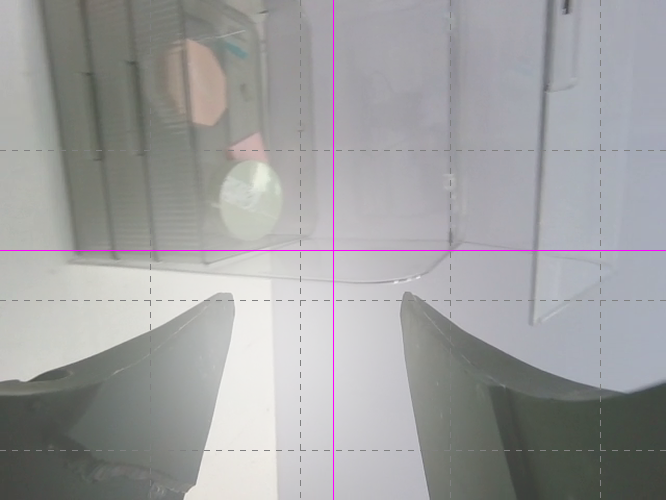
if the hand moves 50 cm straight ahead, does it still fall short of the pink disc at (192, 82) no
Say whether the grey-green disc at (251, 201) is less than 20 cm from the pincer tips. no
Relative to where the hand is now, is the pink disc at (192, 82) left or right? left
